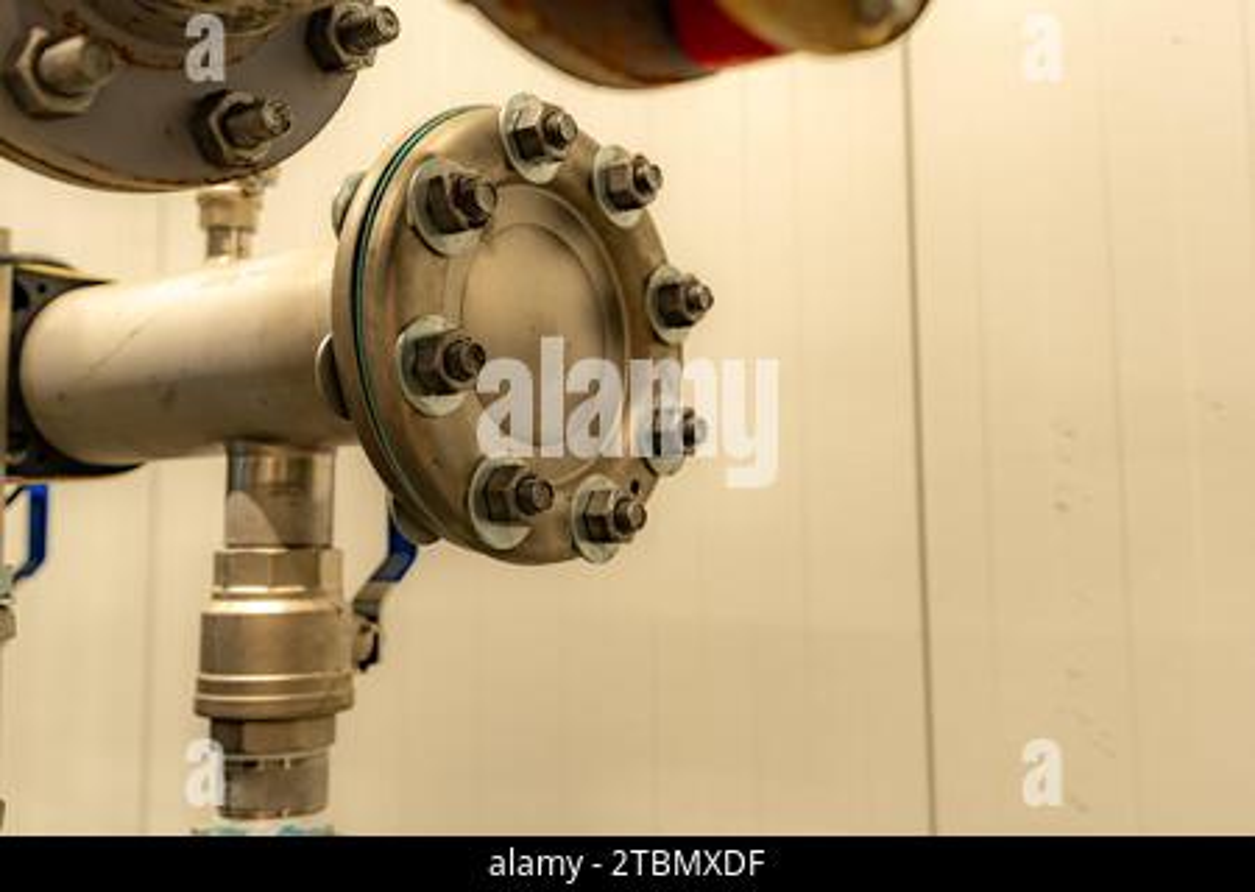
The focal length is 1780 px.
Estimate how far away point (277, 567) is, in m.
0.891
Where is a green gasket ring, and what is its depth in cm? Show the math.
Location: (361, 277)
Edge pixels: (405, 491), (419, 126)
Size in the image = √((419 - 405)² + (491 - 126)²) = 365 px
Actual size ≈ 15.4 cm
Depth = focal length · actual size / size in the image = 1780 · 15.4 / 365 = 75.1 cm
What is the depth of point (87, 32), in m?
0.673
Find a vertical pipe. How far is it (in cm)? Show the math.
Location: (277, 636)
Edge pixels: (271, 820), (280, 447)
Size in the image = √((280 - 271)² + (820 - 447)²) = 373 px
Actual size ≈ 18.6 cm
Depth = focal length · actual size / size in the image = 1780 · 18.6 / 373 = 88.8 cm
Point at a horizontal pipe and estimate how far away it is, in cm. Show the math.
Location: (185, 363)
Edge pixels: (23, 391), (327, 335)
Size in the image = √((327 - 23)² + (391 - 335)²) = 309 px
Actual size ≈ 15.2 cm
Depth = focal length · actual size / size in the image = 1780 · 15.2 / 309 = 87.6 cm
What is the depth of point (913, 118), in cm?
122.0
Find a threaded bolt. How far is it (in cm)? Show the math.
Location: (76, 65)
Edge pixels: (37, 71), (115, 59)
Size in the image = √((115 - 37)² + (71 - 59)²) = 79 px
Actual size ≈ 2.9 cm
Depth = focal length · actual size / size in the image = 1780 · 2.9 / 79 = 65.3 cm
